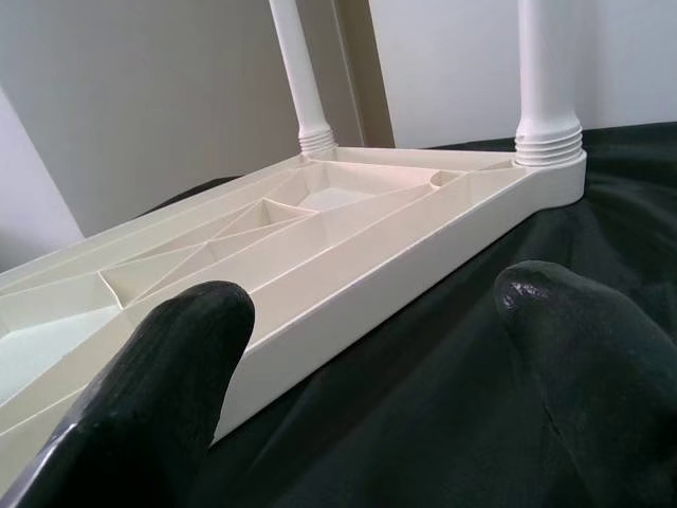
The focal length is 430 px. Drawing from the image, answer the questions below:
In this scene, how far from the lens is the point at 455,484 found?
14.4cm

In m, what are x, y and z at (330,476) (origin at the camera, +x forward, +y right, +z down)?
(0.160, -0.004, 0.086)

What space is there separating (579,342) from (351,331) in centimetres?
14.8

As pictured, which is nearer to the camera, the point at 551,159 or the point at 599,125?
the point at 551,159

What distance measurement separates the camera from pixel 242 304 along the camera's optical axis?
0.091m

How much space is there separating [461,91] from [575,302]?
0.478 meters

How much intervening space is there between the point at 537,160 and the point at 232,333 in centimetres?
28.1

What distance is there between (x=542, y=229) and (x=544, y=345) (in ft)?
0.748

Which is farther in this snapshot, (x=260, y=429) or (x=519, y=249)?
(x=519, y=249)

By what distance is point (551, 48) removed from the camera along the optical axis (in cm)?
28.2

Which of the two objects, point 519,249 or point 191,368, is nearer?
point 191,368

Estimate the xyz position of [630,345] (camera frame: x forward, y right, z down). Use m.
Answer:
(0.066, 0.045, 0.015)

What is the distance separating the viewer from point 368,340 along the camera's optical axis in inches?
8.78

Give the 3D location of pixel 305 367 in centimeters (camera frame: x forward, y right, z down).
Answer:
(20.3, -1.7, 5.7)

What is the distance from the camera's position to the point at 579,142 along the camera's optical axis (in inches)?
11.62

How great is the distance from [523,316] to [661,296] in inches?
6.07

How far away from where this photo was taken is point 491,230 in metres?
0.274

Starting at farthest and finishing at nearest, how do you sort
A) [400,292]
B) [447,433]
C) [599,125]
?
[599,125] → [400,292] → [447,433]

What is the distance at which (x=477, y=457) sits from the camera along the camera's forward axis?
152 millimetres

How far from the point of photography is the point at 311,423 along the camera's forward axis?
0.184m

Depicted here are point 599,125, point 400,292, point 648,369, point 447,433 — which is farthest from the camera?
point 599,125

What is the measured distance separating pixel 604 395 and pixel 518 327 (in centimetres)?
2.4

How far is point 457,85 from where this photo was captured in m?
0.502
